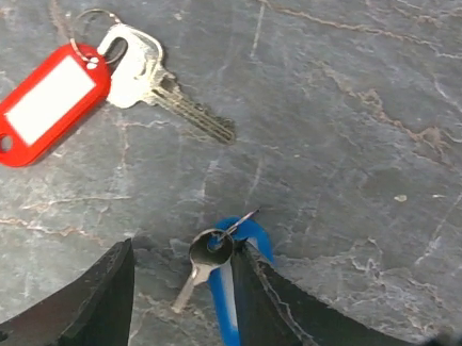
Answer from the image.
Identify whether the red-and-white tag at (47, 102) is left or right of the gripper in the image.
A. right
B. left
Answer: B
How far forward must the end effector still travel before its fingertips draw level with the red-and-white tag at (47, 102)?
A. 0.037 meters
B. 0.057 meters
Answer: A
